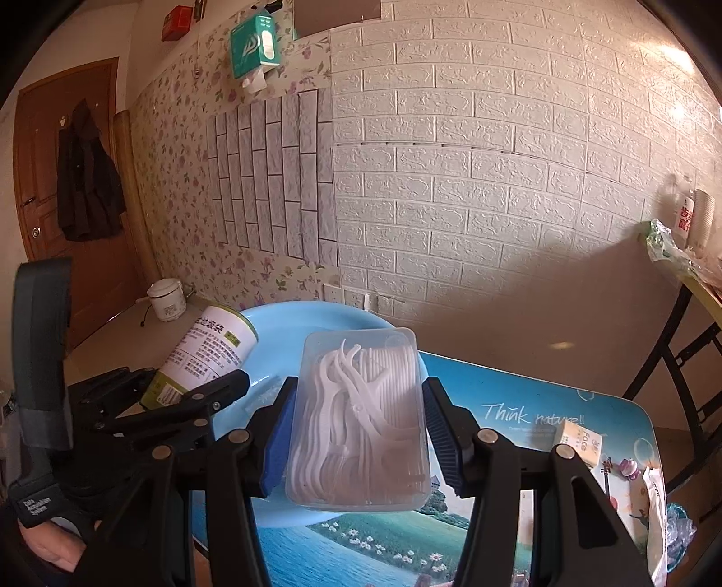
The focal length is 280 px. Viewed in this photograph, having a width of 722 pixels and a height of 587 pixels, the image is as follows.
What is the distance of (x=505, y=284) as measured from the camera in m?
0.690

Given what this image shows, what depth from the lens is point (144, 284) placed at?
66.22 inches

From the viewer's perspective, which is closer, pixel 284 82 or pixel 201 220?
pixel 284 82

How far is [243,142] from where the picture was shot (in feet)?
2.700

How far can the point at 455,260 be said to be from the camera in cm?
72.8

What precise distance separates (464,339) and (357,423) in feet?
2.651

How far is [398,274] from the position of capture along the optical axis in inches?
32.84

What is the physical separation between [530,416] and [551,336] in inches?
21.41

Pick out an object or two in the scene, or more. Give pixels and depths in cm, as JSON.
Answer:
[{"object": "basin", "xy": [289, 316], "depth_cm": 32.4}]

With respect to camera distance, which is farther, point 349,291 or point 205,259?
point 205,259

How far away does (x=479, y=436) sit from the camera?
72mm

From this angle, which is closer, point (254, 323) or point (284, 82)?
point (254, 323)

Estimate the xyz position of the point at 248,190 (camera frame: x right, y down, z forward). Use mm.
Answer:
(-433, -459, 926)

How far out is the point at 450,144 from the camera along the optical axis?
22.54 inches

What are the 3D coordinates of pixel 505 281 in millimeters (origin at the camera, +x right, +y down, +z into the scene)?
(395, -79, 686)

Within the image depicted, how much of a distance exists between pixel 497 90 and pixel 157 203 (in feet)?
5.965

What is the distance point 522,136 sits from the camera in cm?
47.6

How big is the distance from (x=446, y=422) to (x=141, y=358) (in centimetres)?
164.4
